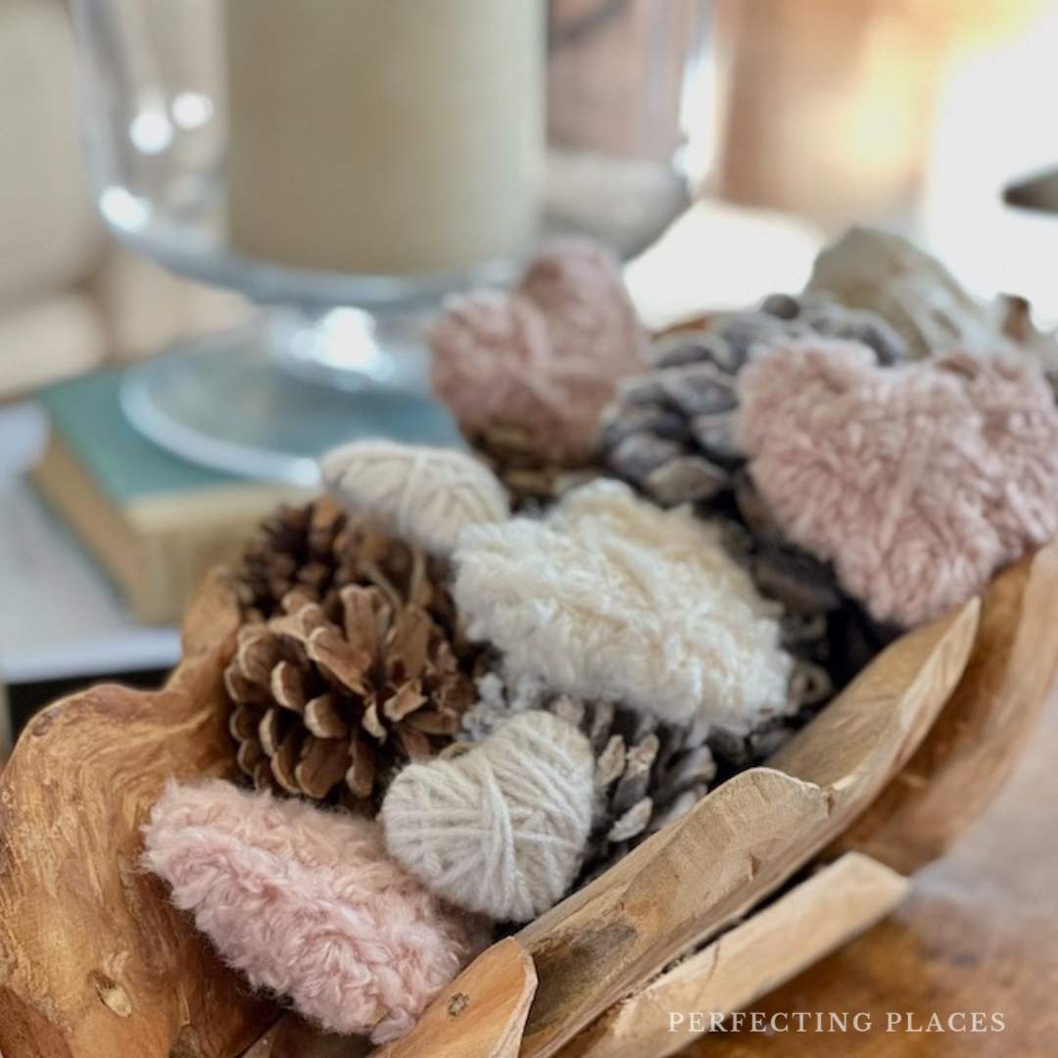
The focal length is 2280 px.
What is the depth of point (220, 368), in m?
1.013
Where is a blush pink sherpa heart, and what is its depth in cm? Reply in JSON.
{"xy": [309, 904], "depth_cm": 54.8}
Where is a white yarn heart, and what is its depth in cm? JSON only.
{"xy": [498, 818], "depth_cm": 56.3}
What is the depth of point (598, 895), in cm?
56.1
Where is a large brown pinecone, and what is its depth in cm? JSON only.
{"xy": [343, 658], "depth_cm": 59.9}
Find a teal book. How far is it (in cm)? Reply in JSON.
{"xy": [142, 499], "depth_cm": 89.7}
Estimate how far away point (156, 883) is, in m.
0.572
